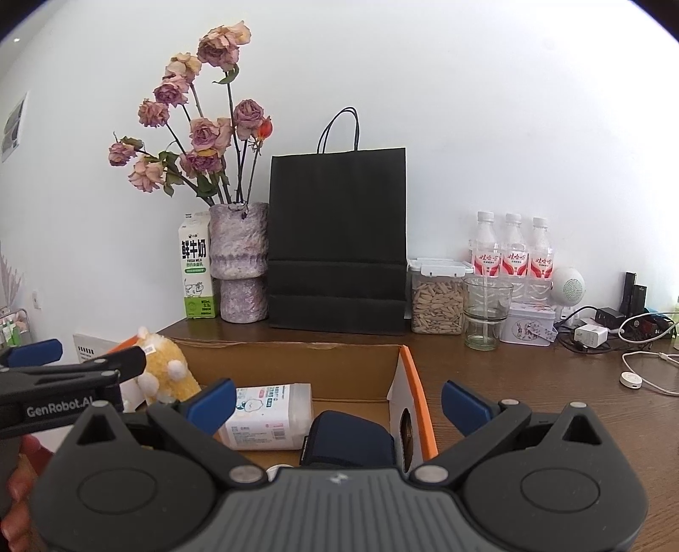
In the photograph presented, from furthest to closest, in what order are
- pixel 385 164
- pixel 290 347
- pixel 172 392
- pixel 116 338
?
pixel 116 338 > pixel 385 164 > pixel 290 347 > pixel 172 392

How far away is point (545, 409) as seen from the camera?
0.991 feet

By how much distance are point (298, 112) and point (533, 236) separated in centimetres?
56.4

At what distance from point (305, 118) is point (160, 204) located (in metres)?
0.45

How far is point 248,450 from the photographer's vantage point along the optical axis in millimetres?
259

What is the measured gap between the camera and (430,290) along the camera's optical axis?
1.758 feet

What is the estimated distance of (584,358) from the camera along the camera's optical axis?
416 millimetres

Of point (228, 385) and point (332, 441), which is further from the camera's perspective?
point (332, 441)

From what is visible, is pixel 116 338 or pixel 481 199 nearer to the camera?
pixel 481 199

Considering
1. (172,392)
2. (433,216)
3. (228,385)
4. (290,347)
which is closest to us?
(228,385)

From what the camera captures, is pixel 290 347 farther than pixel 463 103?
No

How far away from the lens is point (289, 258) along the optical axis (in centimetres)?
57.1

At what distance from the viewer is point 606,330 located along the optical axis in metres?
0.45

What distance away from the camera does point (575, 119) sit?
469 mm

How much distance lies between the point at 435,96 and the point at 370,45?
7.69 inches

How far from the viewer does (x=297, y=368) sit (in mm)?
344

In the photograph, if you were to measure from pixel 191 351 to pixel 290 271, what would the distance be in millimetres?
269

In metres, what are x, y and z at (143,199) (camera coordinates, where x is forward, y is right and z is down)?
(0.730, -0.555, -0.303)

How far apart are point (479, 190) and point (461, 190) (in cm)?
3.9

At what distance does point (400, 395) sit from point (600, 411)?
0.27 meters

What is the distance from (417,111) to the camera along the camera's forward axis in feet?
1.81

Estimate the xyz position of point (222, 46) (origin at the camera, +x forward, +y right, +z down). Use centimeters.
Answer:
(31.4, -16.9, -37.3)

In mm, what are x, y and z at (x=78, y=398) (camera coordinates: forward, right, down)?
(114, -133, 46)
